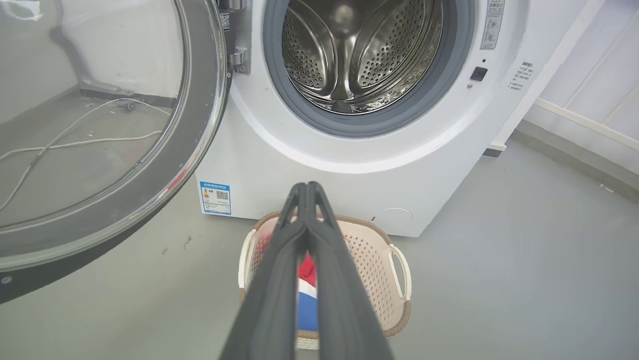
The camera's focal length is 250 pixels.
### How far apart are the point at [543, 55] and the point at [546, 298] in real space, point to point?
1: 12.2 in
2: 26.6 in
2

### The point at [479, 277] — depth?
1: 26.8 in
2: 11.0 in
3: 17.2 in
1

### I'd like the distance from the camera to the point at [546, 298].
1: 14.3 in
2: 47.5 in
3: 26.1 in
3

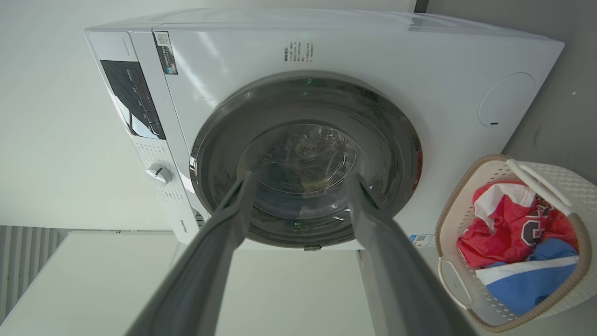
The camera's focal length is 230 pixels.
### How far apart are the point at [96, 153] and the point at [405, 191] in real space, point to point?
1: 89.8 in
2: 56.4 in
2

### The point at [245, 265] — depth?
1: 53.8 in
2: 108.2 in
1

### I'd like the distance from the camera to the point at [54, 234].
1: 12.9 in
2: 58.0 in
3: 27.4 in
2

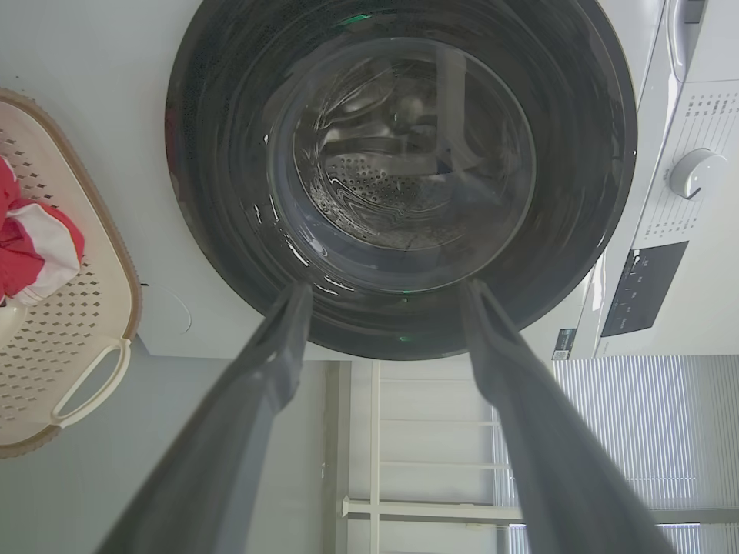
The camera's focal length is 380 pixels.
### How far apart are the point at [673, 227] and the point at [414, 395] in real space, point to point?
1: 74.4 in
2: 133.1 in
1

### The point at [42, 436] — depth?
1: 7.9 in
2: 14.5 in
2

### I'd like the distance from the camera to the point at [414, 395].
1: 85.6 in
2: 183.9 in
1

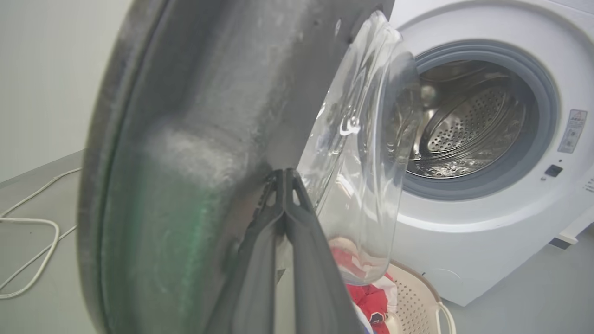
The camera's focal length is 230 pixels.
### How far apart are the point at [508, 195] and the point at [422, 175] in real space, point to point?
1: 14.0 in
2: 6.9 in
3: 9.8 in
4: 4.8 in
2

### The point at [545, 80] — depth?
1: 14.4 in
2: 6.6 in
1

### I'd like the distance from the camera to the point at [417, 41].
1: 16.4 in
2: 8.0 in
1

